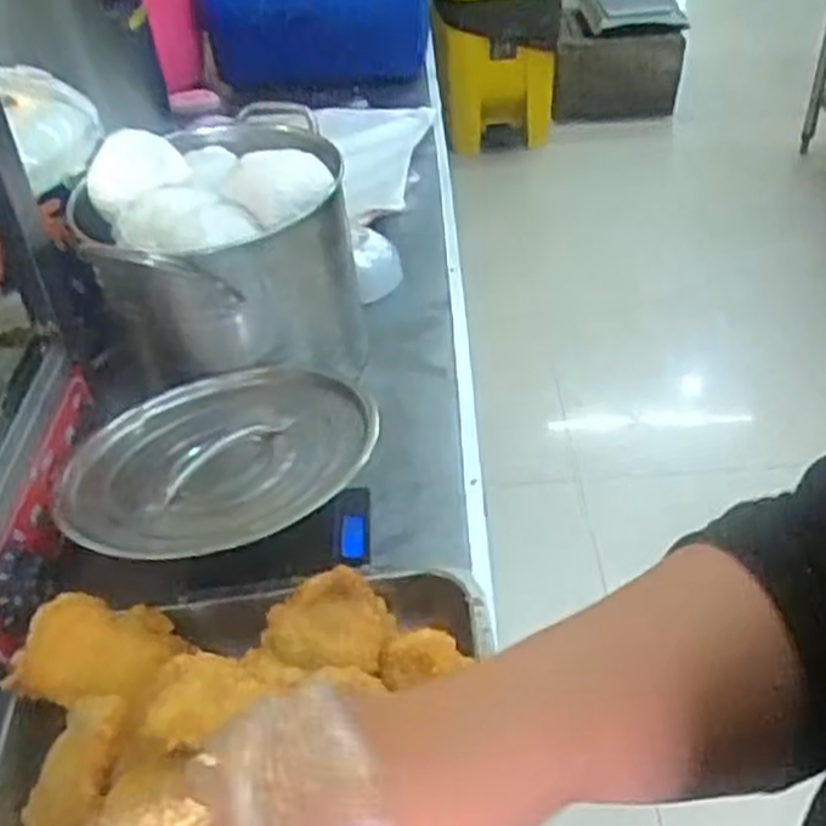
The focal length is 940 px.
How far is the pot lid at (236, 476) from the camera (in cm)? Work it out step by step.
Edges: (51, 518), (379, 408)
True size ≈ 24.0 cm
Size in pixels = √((379 - 51)² + (518 - 408)²) = 346 px
Depth = focal length · true size / size in pixels = 940 · 24.0 / 346 = 65.2 cm
